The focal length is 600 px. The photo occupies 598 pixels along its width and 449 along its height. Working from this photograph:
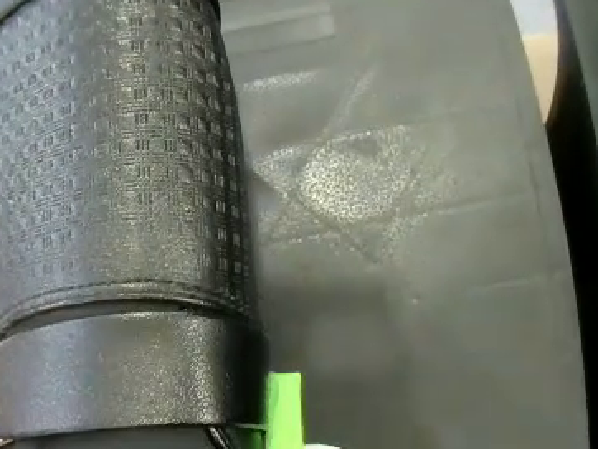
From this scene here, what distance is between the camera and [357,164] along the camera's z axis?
0.745 feet

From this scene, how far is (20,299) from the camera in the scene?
0.107 m

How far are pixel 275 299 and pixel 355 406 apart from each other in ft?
0.172

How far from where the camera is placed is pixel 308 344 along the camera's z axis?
22.6cm

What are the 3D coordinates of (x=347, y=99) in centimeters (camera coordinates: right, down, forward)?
(1.9, -4.8, 22.8)

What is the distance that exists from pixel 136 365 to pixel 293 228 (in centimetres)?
13.0

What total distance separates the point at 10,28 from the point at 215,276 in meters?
0.068

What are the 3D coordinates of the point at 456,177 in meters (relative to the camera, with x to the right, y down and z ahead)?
(0.061, -0.018, 0.226)

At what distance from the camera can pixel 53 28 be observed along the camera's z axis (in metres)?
0.111

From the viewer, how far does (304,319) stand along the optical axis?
0.742 ft

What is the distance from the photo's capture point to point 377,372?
0.735ft

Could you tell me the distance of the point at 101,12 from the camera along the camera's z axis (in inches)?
4.39

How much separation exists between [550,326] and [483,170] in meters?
0.067

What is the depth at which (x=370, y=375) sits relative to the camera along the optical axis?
0.224 m

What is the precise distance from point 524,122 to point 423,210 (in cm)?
5.5

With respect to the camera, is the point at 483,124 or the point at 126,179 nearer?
the point at 126,179

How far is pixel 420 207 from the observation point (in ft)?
0.740

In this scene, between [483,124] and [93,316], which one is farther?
[483,124]

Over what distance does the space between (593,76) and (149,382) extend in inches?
8.16

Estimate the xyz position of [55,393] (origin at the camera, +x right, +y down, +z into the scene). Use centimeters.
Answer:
(-4.5, 3.1, 10.1)
